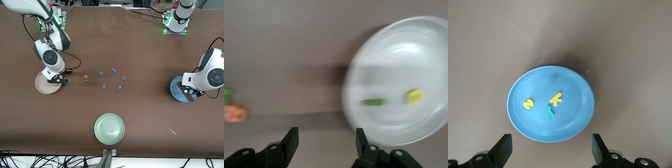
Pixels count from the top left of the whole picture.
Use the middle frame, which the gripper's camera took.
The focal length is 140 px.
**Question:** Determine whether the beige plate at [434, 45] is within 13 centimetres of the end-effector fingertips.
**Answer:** no

